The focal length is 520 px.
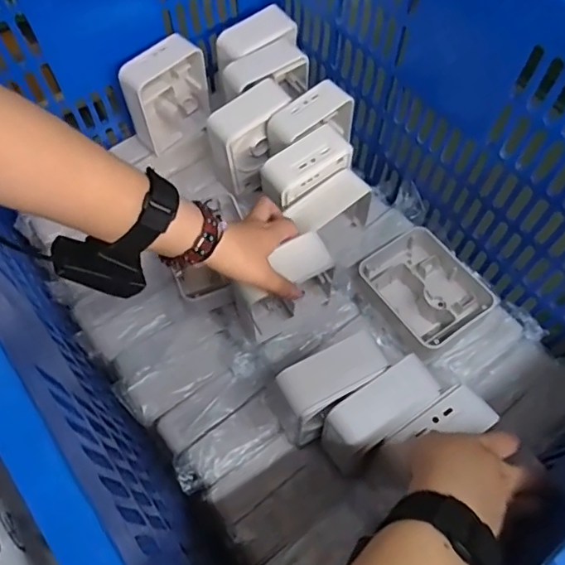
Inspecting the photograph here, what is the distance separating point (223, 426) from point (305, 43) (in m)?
0.480

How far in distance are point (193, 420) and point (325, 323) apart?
0.179 metres

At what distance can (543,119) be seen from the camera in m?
0.448

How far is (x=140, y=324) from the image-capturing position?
591mm

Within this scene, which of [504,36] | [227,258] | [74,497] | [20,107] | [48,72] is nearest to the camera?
[74,497]

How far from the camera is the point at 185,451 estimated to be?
1.722 feet

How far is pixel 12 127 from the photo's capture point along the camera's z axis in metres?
0.304

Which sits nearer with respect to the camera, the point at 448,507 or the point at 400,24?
the point at 448,507

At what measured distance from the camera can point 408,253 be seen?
622mm

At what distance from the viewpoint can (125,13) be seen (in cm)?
58.9

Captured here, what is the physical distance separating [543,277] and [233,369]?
0.342m

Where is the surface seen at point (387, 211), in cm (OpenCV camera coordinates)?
(13.3, -9.0, 66.0)

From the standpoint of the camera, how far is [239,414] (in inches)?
21.55

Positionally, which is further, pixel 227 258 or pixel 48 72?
pixel 48 72

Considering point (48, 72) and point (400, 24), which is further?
point (48, 72)

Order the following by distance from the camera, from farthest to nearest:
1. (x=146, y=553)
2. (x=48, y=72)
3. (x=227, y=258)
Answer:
(x=48, y=72)
(x=227, y=258)
(x=146, y=553)

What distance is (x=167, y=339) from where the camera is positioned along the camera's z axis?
0.580 metres

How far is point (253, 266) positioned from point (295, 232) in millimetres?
82

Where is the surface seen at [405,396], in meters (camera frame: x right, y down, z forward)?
(0.102, 0.094, 0.432)

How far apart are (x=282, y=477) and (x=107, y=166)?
0.341m

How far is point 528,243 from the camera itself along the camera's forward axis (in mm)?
543

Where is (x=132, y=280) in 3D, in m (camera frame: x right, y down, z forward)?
(-0.115, -0.002, 0.400)

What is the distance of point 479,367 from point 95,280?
40.7 centimetres
